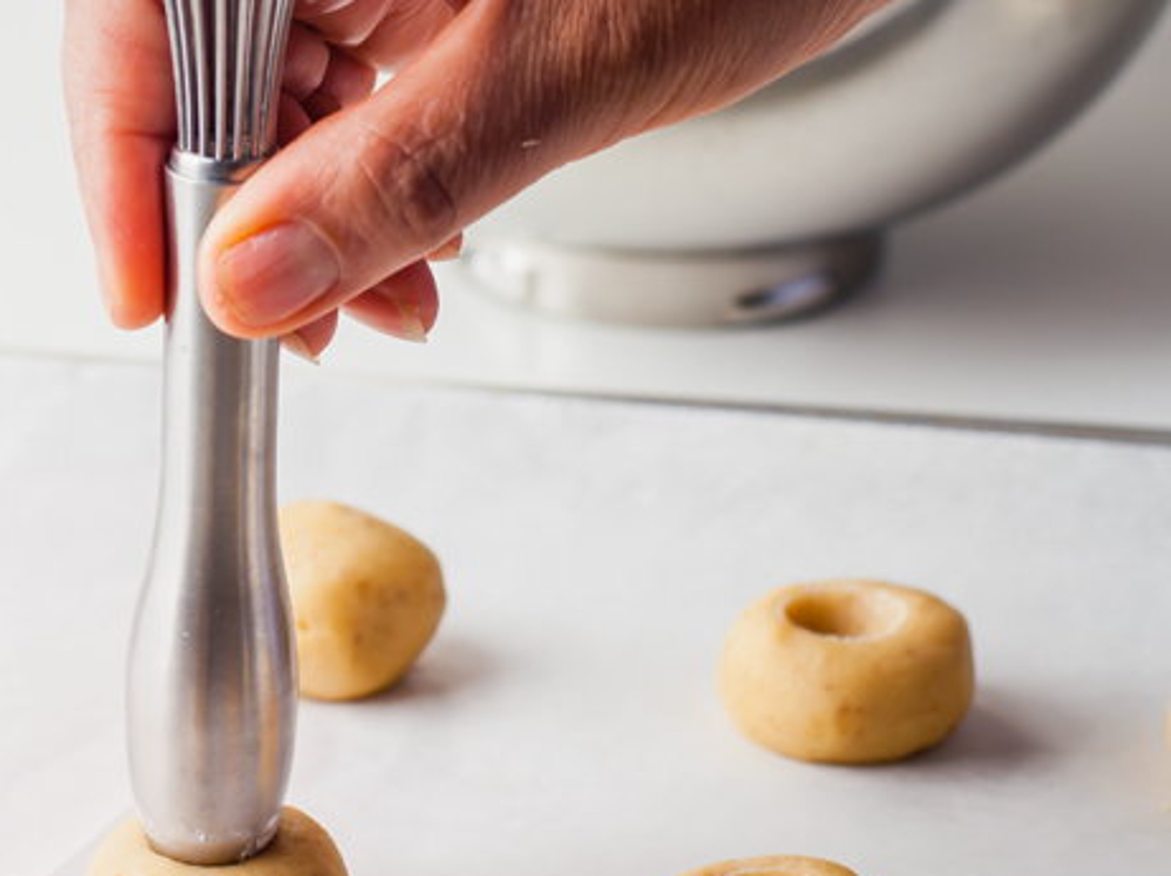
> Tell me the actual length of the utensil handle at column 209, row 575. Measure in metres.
Roughly 0.094 metres
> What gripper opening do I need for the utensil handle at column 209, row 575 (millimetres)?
Roughly 18 millimetres
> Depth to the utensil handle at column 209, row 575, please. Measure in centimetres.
Roughly 45.6 centimetres
